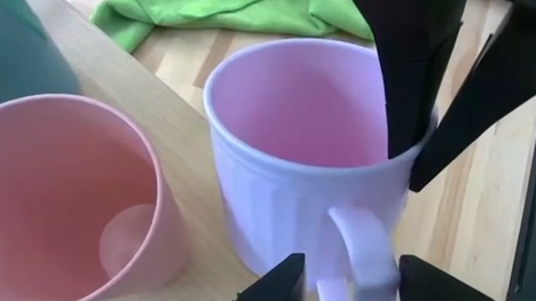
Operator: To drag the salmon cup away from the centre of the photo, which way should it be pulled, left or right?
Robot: Left.
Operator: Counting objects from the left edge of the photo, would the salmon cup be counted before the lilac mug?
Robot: Yes.
